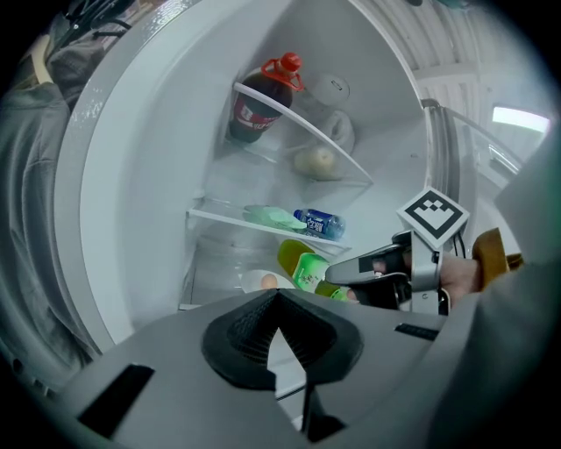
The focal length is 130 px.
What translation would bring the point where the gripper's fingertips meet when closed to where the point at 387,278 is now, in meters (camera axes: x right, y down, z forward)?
(0.113, 0.006, 0.007)

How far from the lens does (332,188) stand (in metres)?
0.45

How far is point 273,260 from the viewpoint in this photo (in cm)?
51.3

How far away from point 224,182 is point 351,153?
450mm

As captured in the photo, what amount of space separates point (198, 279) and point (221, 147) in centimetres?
39.0

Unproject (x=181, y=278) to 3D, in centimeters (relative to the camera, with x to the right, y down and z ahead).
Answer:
(-17.8, 9.7, 20.0)

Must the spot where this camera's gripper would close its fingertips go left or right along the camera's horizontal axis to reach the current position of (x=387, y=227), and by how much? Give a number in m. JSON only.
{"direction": "right", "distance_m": 0.271}

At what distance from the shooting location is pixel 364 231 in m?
0.34

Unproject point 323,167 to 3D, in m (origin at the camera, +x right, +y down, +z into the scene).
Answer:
(0.141, -0.181, 0.386)

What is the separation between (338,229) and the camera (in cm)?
38.0

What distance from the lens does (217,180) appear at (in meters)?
0.40

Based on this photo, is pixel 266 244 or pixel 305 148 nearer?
pixel 305 148

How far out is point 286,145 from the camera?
456 mm

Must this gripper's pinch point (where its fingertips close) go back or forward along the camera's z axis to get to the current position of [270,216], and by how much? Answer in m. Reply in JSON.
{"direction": "forward", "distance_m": 0.146}

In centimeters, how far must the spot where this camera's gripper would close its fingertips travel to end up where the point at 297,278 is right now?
29.7

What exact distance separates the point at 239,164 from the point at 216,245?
0.30m

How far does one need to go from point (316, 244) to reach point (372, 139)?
0.41 metres

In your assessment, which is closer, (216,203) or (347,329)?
(347,329)

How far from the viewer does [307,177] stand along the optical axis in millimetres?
527

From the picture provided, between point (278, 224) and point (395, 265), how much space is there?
0.20 m

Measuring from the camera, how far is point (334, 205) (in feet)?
1.44

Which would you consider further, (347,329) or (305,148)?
(305,148)

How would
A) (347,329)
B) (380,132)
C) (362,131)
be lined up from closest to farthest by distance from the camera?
(347,329), (380,132), (362,131)

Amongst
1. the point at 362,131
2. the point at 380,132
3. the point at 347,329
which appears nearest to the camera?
the point at 347,329

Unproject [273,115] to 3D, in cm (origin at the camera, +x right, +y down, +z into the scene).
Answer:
(-1.1, -21.2, 21.1)

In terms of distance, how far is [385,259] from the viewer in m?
0.13

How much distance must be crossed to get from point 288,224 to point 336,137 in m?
0.33
